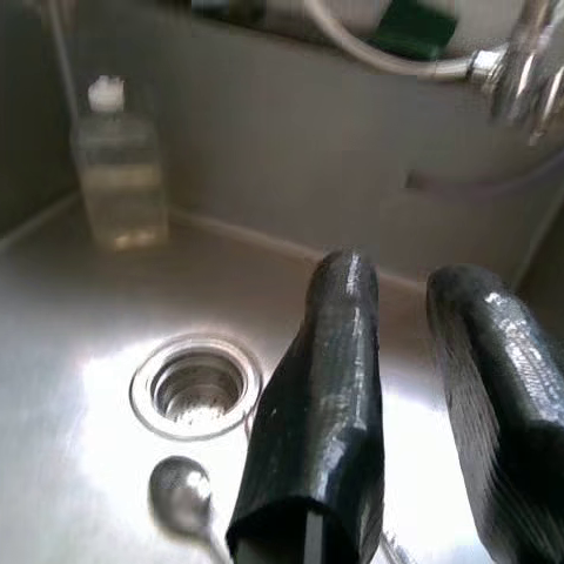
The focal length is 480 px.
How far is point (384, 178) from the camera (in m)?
0.453
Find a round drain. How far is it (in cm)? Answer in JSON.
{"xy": [194, 385], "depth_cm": 41.4}
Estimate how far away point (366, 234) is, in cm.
49.4
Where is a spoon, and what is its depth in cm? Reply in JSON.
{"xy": [182, 489], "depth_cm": 33.4}
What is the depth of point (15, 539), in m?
0.298
